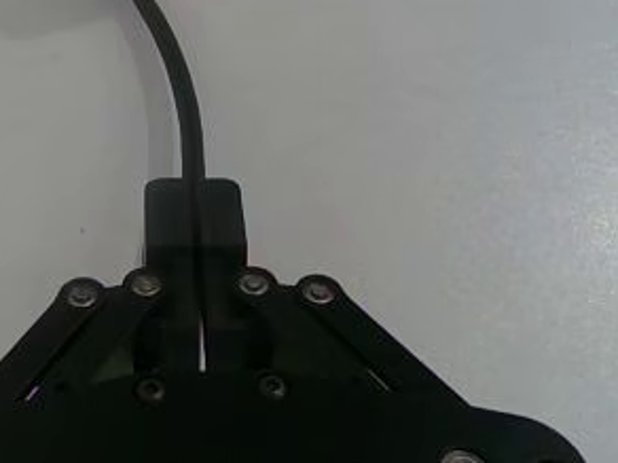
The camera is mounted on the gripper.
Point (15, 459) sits 10 centimetres from the camera.
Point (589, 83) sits 21 centimetres from the camera.
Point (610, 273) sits 19 centimetres from the camera.
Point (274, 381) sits 12 centimetres from the camera.
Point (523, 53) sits 21 centimetres from the camera.
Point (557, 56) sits 21 centimetres from the camera.
